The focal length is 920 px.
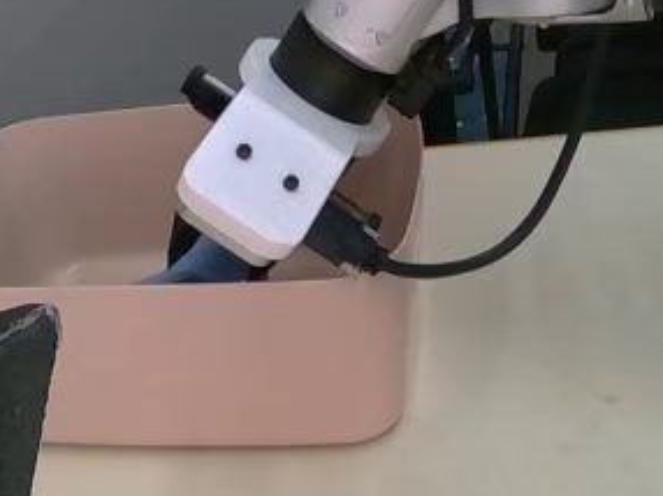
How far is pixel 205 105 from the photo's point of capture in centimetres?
33.5

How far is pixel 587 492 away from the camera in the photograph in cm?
35.8

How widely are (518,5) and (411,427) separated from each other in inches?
7.30

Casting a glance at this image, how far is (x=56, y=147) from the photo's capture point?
481 millimetres

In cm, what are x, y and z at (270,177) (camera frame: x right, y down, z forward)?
(-2.1, -2.3, 30.0)

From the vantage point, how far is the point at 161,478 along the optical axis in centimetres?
38.7

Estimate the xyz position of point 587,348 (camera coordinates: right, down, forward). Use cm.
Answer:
(11.6, 4.6, 42.7)

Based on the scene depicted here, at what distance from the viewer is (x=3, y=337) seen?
0.083 meters

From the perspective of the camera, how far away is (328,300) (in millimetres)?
338

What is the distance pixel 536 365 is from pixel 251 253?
0.175 metres

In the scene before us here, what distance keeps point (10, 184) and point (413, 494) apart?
0.879ft

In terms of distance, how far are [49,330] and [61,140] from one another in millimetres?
405

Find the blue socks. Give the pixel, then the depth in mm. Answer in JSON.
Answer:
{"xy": [209, 263], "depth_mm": 358}

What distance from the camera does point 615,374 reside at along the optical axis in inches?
16.16

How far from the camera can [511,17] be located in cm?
30.3

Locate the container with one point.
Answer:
(128,372)
